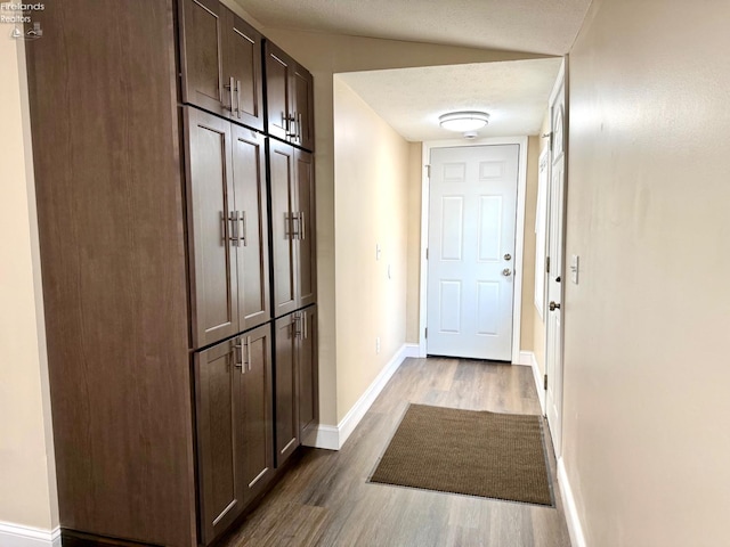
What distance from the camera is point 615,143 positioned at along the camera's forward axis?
1.45m

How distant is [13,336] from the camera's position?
1833 millimetres

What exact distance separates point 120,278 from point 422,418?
2262 mm

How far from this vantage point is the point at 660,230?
1044mm

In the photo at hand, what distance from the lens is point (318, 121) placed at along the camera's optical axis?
8.89 feet

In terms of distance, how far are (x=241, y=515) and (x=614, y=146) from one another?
2.12m

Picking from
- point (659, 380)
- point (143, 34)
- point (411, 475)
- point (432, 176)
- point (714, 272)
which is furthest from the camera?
point (432, 176)

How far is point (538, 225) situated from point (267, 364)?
2.72 metres

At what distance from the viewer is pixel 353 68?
2672 millimetres

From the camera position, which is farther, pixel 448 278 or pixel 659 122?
pixel 448 278

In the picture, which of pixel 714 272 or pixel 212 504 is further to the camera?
pixel 212 504

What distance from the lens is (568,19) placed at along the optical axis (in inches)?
79.7

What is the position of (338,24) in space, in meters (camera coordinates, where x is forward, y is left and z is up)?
(2.50, 0.14, 1.30)

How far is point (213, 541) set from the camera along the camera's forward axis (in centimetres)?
201

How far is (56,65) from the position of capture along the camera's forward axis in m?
1.69

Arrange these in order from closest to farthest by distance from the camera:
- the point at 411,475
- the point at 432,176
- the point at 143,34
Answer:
the point at 143,34
the point at 411,475
the point at 432,176

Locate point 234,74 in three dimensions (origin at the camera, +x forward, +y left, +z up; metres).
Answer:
(1.92, 0.52, 0.79)

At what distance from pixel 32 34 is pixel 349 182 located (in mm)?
1689

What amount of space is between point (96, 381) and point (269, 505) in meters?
1.03

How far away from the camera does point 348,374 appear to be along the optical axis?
3.06 meters

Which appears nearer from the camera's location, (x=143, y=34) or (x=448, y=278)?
(x=143, y=34)

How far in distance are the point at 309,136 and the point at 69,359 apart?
160 centimetres

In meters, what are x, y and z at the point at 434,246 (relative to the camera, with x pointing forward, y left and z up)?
(4.75, -0.68, 0.26)
